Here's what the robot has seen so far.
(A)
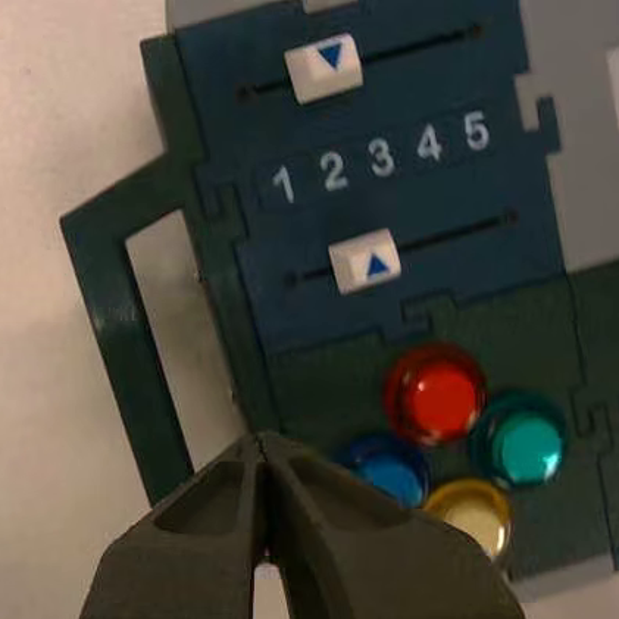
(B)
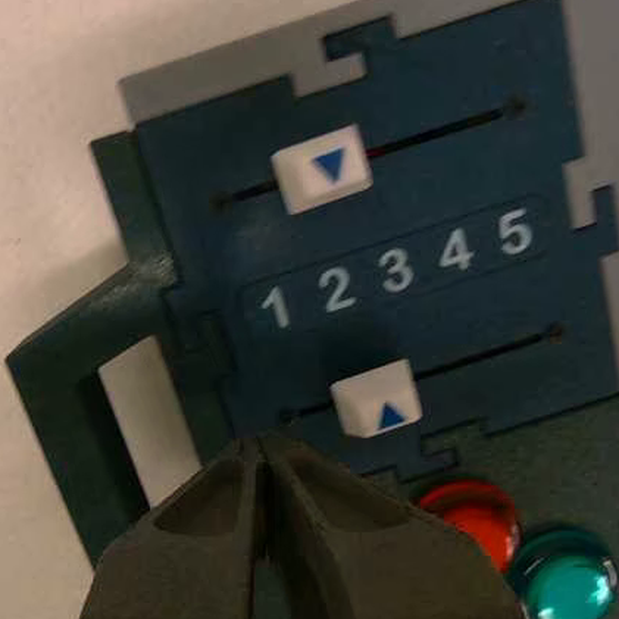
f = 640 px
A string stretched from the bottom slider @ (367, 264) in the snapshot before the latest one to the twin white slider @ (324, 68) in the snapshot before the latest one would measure 0.053m.
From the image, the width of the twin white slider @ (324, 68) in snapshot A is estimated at 0.019m.
